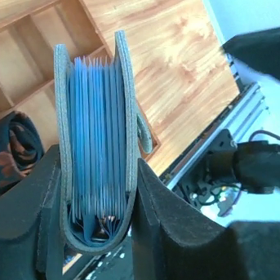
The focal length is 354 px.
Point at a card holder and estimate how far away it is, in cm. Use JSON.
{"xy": [126, 113], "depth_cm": 11.6}
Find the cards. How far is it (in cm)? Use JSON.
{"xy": [95, 129], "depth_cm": 11.7}
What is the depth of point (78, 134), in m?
0.118
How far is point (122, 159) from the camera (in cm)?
11.6
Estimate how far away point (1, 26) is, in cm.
39.1
